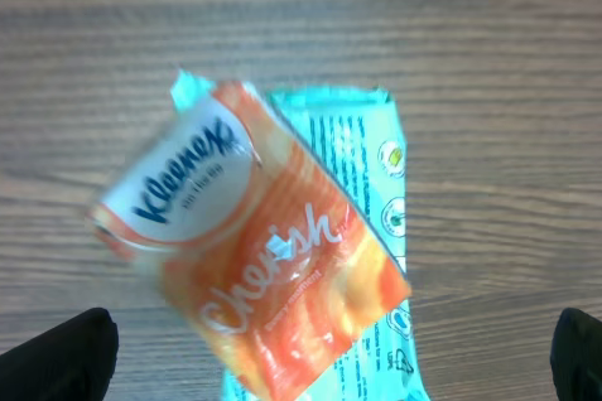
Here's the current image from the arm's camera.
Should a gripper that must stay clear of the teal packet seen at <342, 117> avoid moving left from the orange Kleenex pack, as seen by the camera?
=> no
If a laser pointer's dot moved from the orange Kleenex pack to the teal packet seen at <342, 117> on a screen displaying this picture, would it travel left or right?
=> right
